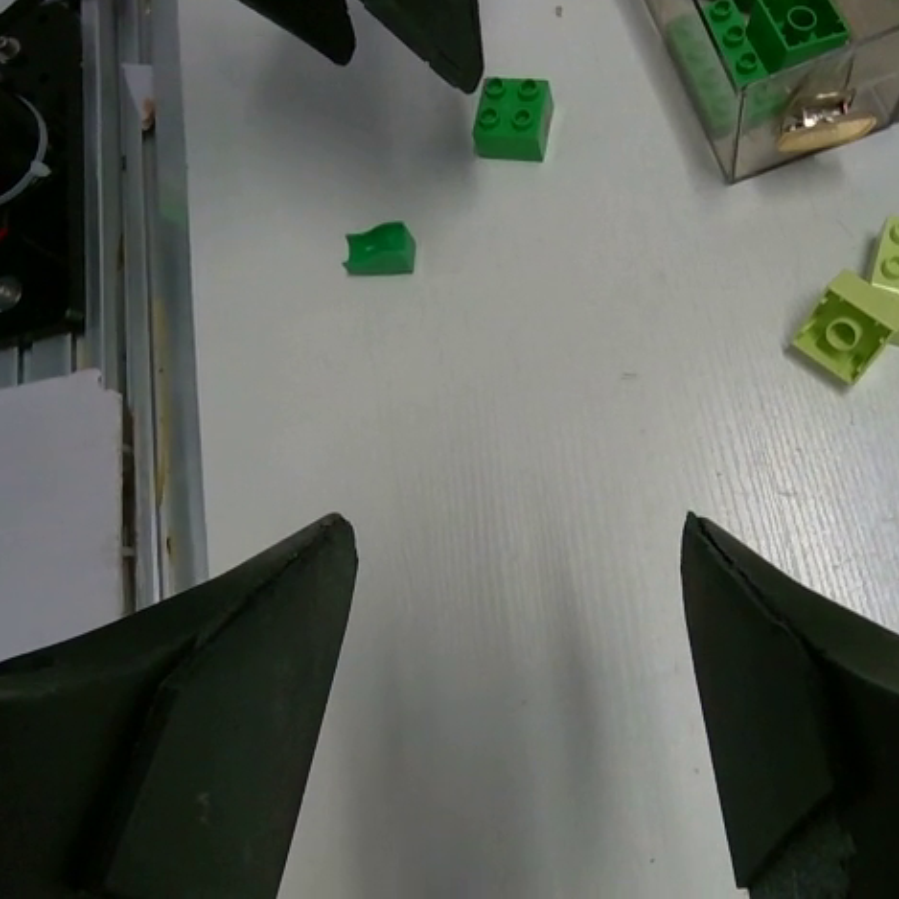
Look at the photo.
(1) After a 0.1 meters push forward along its pointing axis, is the end effector still shy of the small green lego at <516, 104>?
Solution: yep
(2) Is the small green lego at <516, 104> on the left or right of the gripper as seen in the photo?
Solution: left
(3) How far does the hand have to reach forward to get level with the square green brick at <798, 25>?
Solution: roughly 0.286 meters
(4) how far r the fingers from the small green brick at <848, 328>
Solution: roughly 0.209 meters
(5) Please check if the fingers are aligned to the square green brick at <798, 25> within 0.05 meters.
Solution: nope
